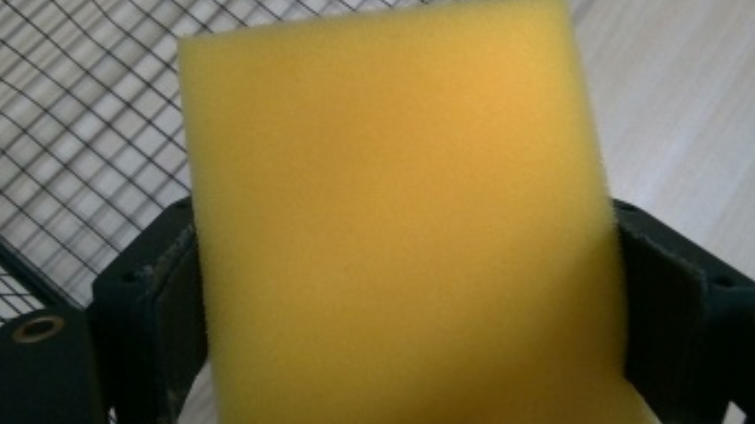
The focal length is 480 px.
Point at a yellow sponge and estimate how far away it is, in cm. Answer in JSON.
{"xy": [396, 221], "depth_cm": 7.7}
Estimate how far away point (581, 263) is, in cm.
7.9
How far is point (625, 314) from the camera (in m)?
0.080
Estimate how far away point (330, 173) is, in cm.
7.8
